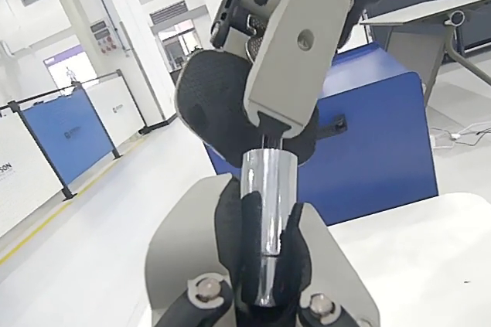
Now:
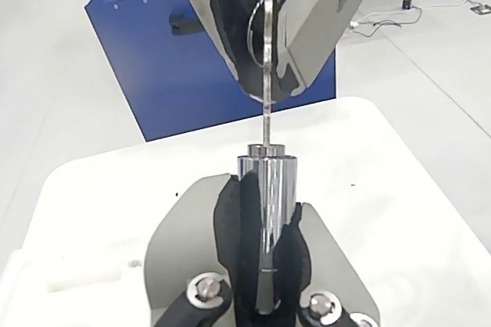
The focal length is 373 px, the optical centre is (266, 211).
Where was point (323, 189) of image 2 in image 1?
[431, 289]
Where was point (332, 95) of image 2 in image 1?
[434, 193]
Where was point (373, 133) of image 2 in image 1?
[484, 226]
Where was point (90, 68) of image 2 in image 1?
hidden
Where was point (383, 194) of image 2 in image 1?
out of view
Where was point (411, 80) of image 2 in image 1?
out of view
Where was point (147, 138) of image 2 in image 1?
hidden
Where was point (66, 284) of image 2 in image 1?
out of view
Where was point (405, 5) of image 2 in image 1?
out of view
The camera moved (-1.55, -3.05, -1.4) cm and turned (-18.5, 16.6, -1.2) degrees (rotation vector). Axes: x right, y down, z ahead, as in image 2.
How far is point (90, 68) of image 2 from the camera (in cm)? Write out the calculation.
Match in image 1: hidden, so can't triangulate
Estimated depth ≈ 238.6 cm
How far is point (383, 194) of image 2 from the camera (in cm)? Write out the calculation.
Match in image 1: out of view, so can't triangulate
Estimated depth ≈ 50.6 cm
